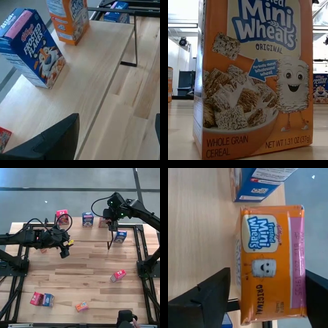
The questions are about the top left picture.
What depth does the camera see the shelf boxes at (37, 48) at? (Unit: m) Approximately 0.26 meters
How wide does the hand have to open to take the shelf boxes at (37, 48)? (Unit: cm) Approximately 8 centimeters
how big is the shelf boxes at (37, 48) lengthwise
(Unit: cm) Approximately 13 centimeters
